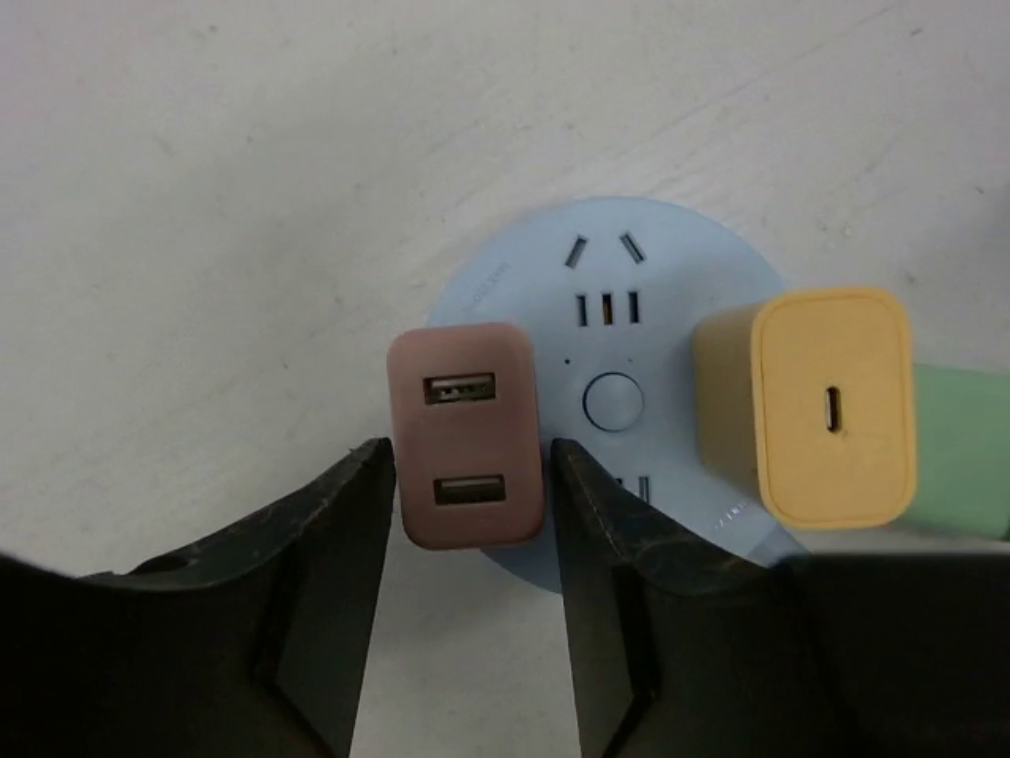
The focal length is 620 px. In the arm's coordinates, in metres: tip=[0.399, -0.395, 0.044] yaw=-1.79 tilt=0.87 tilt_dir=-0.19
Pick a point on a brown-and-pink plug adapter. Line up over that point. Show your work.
Brown-and-pink plug adapter: pixel (461, 379)
Spot straight below the gripper: (471, 454)
Gap right in the image ≈ 0.000 m
Gap up in the image ≈ 0.018 m
Image right, in the arm's axes = (cos(yaw), sin(yaw)) = (cos(-1.79), sin(-1.79)) = (-0.217, -0.976)
Image up, in the arm's axes = (-sin(yaw), cos(yaw)) = (0.976, -0.217)
Move = gap right × image right + gap up × image up = 0.000 × (-0.217, -0.976) + 0.018 × (0.976, -0.217) = (0.018, -0.004) m
Target = tip + move = (0.399, -0.395) + (0.018, -0.004) = (0.417, -0.399) m
Length of the move = √(0.018² + (-0.004)²) = 0.018 m
Lined up already (within 0.02 m)? 0.018 < 0.02, so yes
